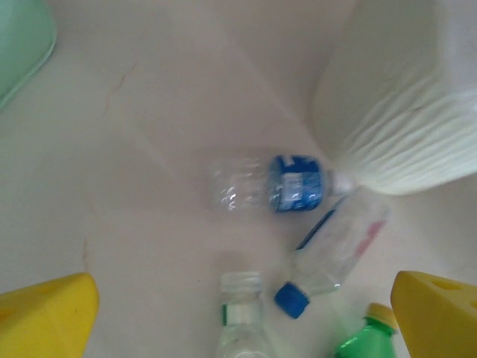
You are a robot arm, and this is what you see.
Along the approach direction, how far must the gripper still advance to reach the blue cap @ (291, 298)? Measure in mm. 136mm.
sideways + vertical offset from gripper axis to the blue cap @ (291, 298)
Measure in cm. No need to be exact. 5cm to the right and 16cm down.
